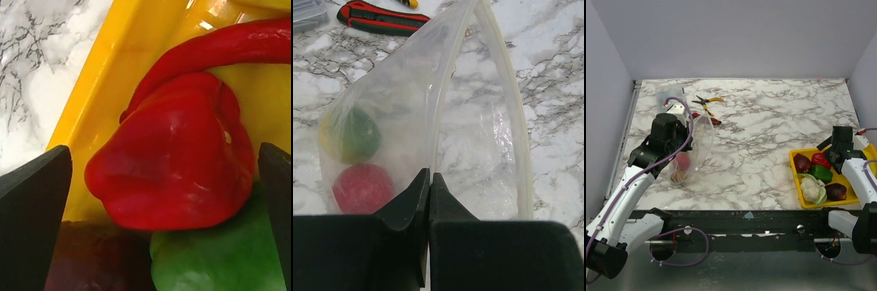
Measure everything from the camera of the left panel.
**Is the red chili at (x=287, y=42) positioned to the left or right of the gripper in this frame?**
right

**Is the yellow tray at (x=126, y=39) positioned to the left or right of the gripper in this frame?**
left

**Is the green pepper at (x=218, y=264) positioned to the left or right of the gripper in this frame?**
right

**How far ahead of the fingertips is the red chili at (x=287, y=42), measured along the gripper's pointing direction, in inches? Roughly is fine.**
2 in

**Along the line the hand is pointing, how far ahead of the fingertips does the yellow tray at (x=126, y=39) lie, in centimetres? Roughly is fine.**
4 cm

